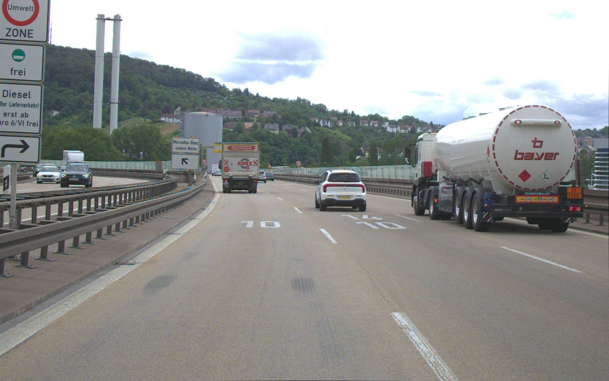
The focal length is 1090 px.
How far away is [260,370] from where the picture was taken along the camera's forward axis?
8.69m

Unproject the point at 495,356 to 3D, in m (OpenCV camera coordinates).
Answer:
(1.67, 1.45, 9.40)

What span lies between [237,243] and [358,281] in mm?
8351

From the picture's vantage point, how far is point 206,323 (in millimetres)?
11280

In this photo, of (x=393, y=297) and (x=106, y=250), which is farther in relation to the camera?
(x=106, y=250)

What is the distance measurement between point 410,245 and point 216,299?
1117cm

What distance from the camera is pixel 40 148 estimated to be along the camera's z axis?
1601cm

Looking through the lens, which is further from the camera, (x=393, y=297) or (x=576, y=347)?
(x=393, y=297)

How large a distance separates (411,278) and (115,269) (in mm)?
4673

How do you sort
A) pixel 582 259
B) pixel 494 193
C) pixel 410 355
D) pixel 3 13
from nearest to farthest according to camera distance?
1. pixel 410 355
2. pixel 3 13
3. pixel 582 259
4. pixel 494 193

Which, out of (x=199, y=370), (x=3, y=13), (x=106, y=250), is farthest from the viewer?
(x=106, y=250)

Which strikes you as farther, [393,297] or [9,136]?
[9,136]

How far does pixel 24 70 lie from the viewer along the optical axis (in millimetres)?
15957

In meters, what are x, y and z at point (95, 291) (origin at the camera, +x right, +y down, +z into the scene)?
(-2.67, 1.35, 14.04)

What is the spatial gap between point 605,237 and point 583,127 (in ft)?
9.58

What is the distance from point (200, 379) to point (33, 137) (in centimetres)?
871

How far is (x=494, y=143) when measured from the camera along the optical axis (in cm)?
2906

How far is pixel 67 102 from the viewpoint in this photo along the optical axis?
16.0 m

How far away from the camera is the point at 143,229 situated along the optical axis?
2650cm

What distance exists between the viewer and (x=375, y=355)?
31.0ft

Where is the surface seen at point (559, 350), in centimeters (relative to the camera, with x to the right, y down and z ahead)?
(230, 146, 972)

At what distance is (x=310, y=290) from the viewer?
47.9 feet

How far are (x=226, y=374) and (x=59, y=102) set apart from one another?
28.3 feet
